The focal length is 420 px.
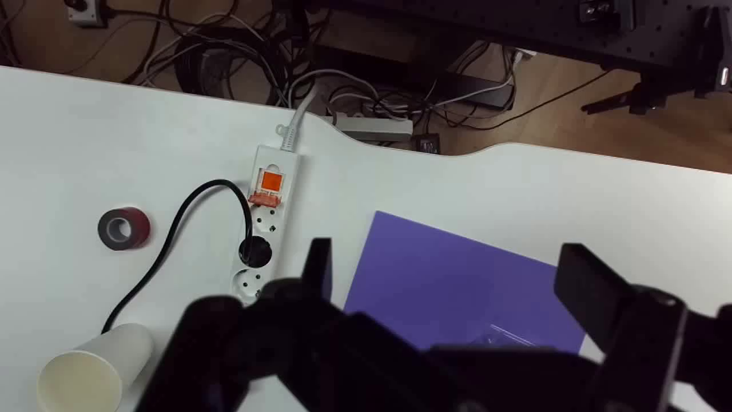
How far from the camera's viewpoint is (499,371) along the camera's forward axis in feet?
0.294

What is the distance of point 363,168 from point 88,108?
1.122ft

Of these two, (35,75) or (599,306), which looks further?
(35,75)

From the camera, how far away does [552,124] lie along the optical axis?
1.402 metres

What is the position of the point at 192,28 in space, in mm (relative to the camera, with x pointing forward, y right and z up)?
(1289, -540, 550)

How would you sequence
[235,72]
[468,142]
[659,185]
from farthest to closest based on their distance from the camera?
1. [468,142]
2. [235,72]
3. [659,185]

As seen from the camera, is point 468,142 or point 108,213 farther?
point 468,142

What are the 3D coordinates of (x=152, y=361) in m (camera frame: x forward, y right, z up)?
(0.556, -0.285, -0.203)

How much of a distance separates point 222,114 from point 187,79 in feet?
2.810

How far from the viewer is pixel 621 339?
0.091 m

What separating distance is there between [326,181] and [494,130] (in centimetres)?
100.6

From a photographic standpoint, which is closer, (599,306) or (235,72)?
(599,306)

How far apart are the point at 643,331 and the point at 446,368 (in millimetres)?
49

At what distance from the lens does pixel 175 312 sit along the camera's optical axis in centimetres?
54.8

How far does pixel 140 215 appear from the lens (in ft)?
1.711

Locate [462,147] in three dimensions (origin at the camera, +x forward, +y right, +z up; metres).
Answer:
(1.393, 0.312, 0.200)

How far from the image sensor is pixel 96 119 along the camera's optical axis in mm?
512

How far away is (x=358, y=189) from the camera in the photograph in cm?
53.8

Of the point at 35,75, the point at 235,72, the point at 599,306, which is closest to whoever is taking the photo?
the point at 599,306

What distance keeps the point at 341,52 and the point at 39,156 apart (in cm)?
93.5

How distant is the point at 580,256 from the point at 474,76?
1.323 meters

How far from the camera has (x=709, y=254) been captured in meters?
0.569

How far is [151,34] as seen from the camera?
4.341ft
